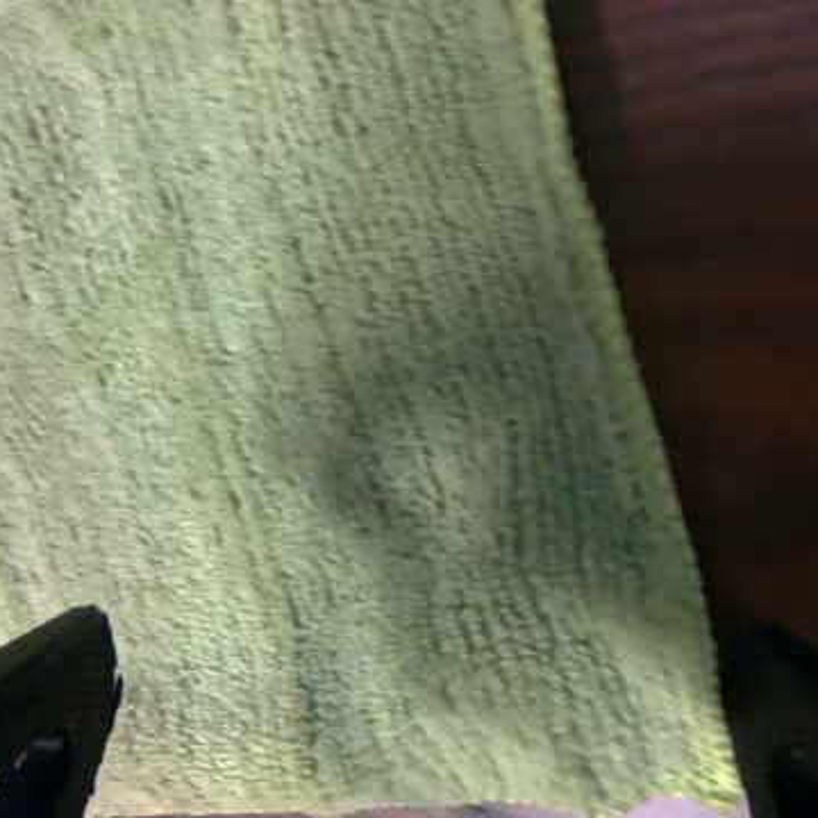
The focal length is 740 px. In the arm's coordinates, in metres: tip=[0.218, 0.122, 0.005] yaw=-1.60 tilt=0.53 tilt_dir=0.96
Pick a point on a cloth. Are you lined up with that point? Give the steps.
Cloth: at (167, 362)
Going straight down, the gripper lands at: (469, 624)
Offset right in the image ≈ -0.059 m
Offset up in the image ≈ 0.036 m
Image right, in the arm's axes = (cos(yaw), sin(yaw)) = (cos(-1.60), sin(-1.60)) = (-0.029, -1.000)
Image up, in the arm's axes = (-sin(yaw), cos(yaw)) = (1.000, -0.029)
Move = offset right · image right + offset up · image up = -0.059 · (-0.029, -1.000) + 0.036 · (1.000, -0.029) = (0.038, 0.058) m
Target = tip + move = (0.218, 0.122) + (0.038, 0.058) = (0.256, 0.180) m
Distance to move = √(0.038² + 0.058²) = 0.069 m
Lined up (within 0.02 m)? 0.069 ≥ 0.02, so no
